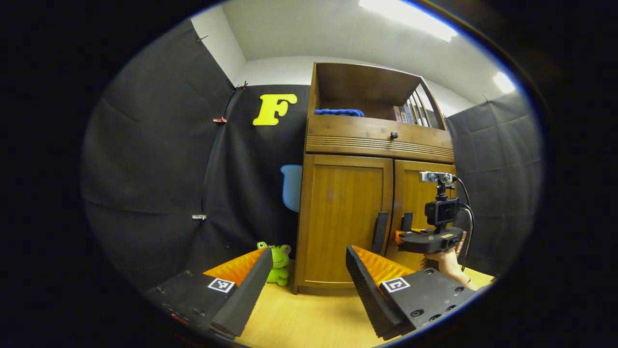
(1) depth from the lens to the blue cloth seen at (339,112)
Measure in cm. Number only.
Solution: 53.2
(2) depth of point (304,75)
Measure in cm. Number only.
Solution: 108.6
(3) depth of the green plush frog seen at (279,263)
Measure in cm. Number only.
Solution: 52.6
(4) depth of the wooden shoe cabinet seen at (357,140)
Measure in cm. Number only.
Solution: 46.1
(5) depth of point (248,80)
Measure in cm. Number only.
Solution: 104.9
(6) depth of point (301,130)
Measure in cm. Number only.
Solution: 97.0
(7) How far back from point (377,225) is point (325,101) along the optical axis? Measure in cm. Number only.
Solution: 53.5
